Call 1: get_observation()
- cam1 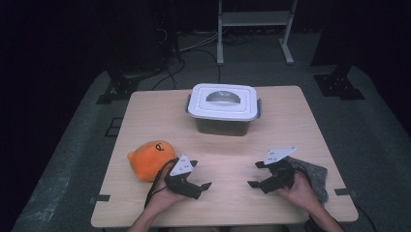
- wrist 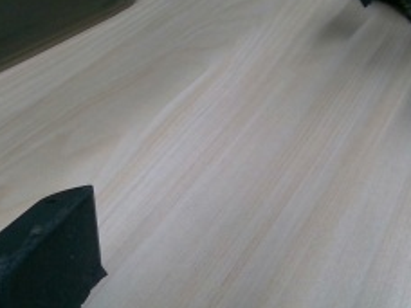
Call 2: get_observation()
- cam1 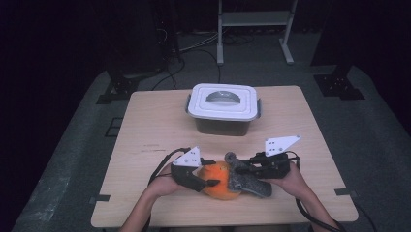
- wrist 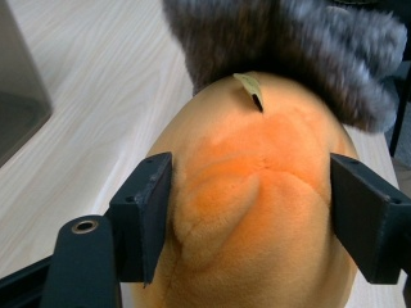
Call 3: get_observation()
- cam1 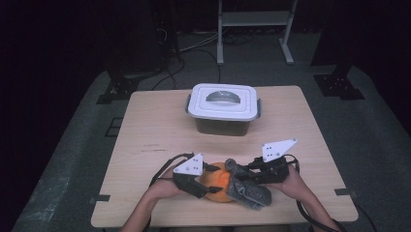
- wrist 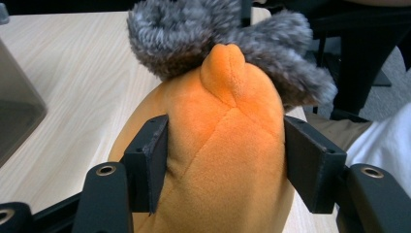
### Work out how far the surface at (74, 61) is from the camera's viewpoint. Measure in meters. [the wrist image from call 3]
Close to 0.338 metres.

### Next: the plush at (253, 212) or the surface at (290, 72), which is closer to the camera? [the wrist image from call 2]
Looks like the plush at (253, 212).

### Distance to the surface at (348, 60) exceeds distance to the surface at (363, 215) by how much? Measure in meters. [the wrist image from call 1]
Roughly 0.078 metres.

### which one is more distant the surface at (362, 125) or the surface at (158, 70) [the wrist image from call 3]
The surface at (362, 125) is deeper.

